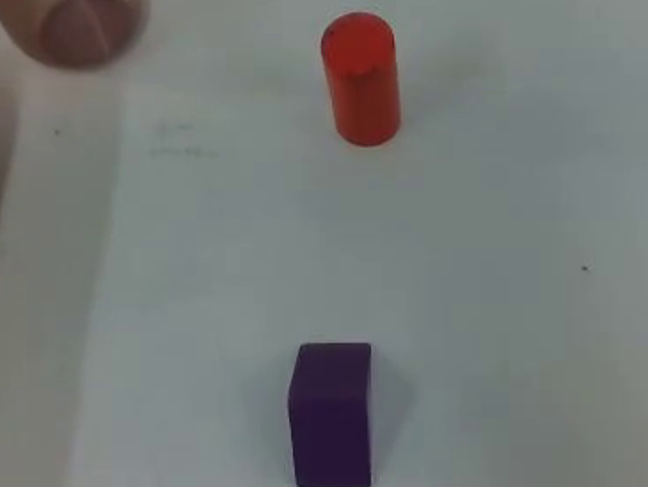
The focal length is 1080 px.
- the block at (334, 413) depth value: 386 millimeters.
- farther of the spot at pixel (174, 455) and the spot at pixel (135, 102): The spot at pixel (135, 102).
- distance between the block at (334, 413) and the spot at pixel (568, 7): 231 millimeters.
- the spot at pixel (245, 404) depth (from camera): 433 millimeters.
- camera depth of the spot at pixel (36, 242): 475 millimeters.
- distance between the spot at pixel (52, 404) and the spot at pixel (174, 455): 57 millimeters.
